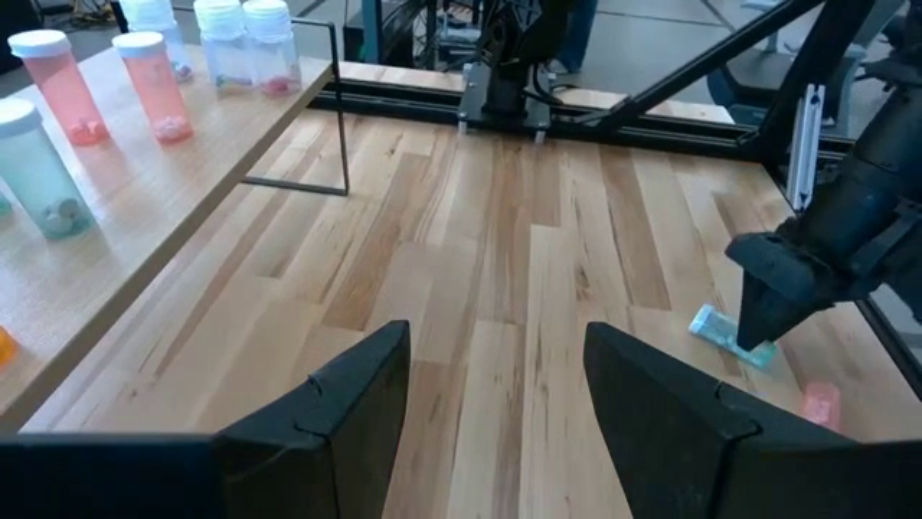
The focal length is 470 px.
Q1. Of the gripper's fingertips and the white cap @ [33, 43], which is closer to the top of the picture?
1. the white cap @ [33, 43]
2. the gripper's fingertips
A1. 1

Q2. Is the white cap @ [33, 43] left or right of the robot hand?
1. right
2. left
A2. 2

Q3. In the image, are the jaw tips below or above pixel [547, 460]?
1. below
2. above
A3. 2

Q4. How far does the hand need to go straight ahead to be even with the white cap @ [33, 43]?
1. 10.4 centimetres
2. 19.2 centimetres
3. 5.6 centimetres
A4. 2

